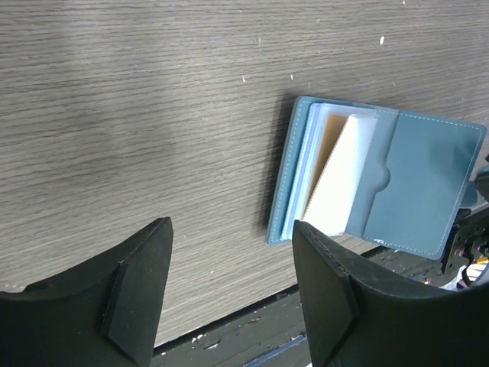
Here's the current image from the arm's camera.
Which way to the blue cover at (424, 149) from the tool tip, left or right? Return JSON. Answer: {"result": "right"}
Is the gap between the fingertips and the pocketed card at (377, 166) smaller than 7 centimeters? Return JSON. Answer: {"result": false}
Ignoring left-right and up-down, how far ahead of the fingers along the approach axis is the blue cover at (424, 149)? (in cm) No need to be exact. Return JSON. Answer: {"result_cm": 8}
